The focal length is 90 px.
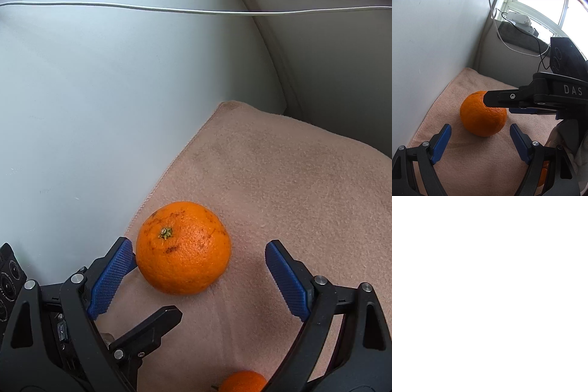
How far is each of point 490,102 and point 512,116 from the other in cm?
11.1

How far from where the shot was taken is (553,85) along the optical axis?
49mm

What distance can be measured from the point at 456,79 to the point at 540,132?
23.8 centimetres

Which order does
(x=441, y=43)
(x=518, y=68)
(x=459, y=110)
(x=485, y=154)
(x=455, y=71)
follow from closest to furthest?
(x=441, y=43) < (x=485, y=154) < (x=459, y=110) < (x=455, y=71) < (x=518, y=68)

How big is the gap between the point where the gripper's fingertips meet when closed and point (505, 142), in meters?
0.057

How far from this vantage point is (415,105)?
83 millimetres

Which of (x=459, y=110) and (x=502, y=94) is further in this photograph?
(x=459, y=110)

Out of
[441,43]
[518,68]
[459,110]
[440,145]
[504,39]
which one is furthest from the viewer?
[518,68]

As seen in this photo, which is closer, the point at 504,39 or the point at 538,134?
the point at 538,134

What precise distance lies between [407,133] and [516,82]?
42.0cm

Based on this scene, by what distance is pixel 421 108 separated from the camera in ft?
0.330

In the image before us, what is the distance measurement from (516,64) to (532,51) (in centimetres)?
9.0

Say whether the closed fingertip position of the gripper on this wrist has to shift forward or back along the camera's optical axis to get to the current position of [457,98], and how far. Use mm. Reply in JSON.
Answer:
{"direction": "forward", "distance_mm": 40}

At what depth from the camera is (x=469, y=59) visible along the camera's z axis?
286 mm

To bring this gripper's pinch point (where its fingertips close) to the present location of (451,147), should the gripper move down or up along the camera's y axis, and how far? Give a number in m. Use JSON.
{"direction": "down", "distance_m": 0.030}

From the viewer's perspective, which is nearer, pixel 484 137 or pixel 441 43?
pixel 441 43

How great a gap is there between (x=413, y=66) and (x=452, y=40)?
0.280ft

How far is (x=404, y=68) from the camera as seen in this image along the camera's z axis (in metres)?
0.050

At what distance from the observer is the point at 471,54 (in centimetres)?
28.2

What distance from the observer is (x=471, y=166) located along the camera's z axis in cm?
9.7

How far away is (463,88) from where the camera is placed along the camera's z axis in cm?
19.5

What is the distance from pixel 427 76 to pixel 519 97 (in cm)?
10.7

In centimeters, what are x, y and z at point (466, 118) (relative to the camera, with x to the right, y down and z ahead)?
(-3.0, 2.6, 11.5)

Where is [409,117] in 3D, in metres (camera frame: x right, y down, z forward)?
(-0.092, 0.022, 0.074)

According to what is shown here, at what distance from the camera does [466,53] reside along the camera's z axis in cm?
22.3

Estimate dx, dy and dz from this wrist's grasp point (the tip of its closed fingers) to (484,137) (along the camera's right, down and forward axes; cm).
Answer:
(0.6, 2.5, 0.8)

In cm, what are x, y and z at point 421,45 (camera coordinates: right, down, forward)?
(-6.3, -5.1, 6.0)
